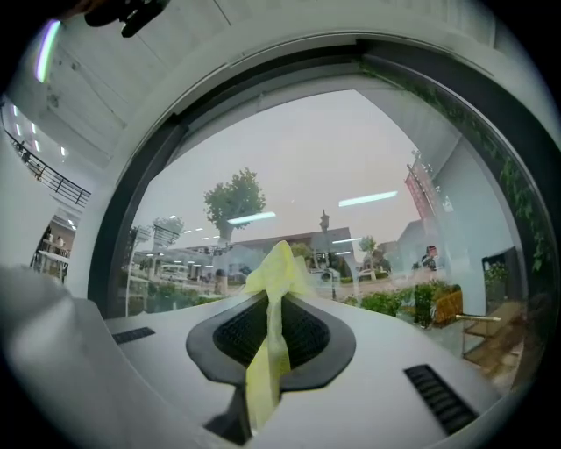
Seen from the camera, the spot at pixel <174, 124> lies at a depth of 85.1 cm.
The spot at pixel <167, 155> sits 81.5 cm from the camera.
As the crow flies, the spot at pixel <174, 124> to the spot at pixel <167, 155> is 36.0 cm.
